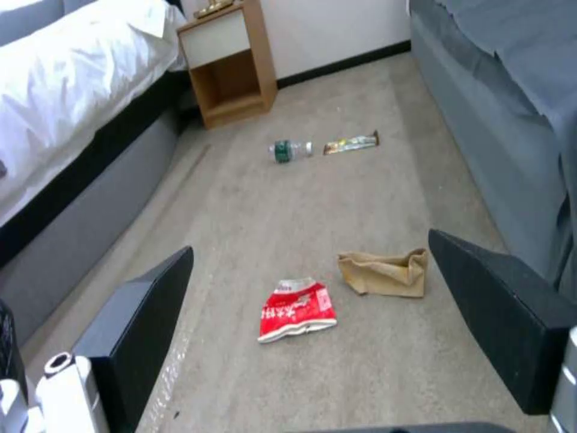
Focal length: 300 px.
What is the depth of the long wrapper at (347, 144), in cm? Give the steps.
Real size ≈ 20.9 cm
Endpoints: (323, 151), (378, 137)
Size in pixels = √((378 − 323)² + (151 − 137)²) = 57 px
Distance from the camera = focal length × real size ÷ size in pixels = 300 × 20.9 ÷ 57 = 110.0 cm
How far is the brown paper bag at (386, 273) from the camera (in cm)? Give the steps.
Real size ≈ 16.9 cm
Endpoints: (342, 276), (425, 272)
Size in pixels = √((425 − 342)² + (276 − 272)²) = 83 px
Distance from the camera = focal length × real size ÷ size in pixels = 300 × 16.9 ÷ 83 = 61.1 cm
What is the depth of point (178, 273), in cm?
11.2
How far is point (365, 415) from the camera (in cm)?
47.5
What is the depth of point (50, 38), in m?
0.98
